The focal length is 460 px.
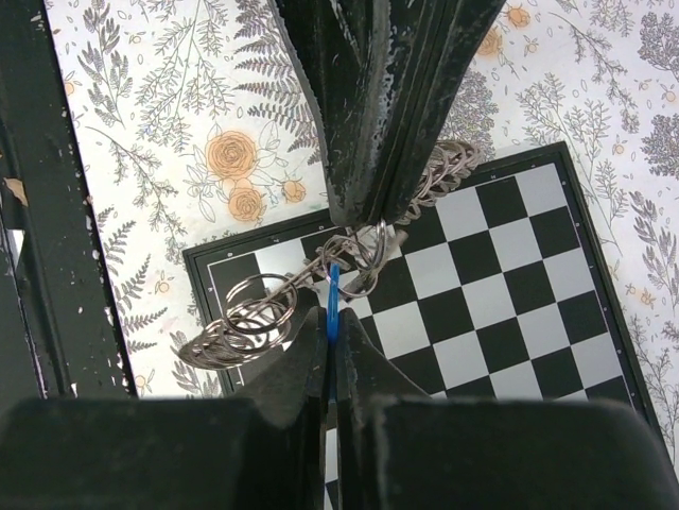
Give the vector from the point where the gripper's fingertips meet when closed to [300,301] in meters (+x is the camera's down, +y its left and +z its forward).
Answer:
(0.015, 0.027, 0.194)

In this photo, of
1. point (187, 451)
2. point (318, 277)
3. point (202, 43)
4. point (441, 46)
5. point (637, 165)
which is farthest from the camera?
point (637, 165)

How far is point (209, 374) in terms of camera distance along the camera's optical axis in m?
0.350

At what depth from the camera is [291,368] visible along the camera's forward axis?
9.3cm

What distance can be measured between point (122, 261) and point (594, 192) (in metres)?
0.395

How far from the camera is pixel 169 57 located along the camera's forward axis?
368mm

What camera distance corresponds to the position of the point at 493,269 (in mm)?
360

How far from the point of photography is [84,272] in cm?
34.6

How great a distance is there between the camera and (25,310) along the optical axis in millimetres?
338

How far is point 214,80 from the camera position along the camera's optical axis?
1.215 ft

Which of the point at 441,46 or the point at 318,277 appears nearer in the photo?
the point at 441,46

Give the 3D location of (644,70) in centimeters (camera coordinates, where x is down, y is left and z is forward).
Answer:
(-16.5, -27.4, 41.2)

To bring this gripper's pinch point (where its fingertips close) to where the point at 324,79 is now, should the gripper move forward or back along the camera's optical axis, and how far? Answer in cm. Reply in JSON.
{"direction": "back", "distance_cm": 3.2}

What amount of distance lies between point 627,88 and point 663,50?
5.3cm

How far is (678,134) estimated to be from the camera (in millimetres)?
411

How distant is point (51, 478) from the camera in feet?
0.099

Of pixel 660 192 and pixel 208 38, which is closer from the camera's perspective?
pixel 208 38

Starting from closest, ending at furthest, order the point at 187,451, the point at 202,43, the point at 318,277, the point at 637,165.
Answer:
1. the point at 187,451
2. the point at 318,277
3. the point at 202,43
4. the point at 637,165

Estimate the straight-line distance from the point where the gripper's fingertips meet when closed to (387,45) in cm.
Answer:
8.6

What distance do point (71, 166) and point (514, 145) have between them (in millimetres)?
360

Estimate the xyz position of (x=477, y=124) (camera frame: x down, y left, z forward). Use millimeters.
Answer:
(-110, -117, 391)

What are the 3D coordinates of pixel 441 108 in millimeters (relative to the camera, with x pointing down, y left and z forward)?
(-32, -22, 100)

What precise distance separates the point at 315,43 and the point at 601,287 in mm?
340

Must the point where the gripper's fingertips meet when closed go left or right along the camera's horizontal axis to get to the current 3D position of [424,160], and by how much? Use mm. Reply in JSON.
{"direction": "right", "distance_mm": 22}

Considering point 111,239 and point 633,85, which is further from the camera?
point 633,85

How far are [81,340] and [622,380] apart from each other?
0.423 m

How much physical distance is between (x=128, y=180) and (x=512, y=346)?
32.6cm
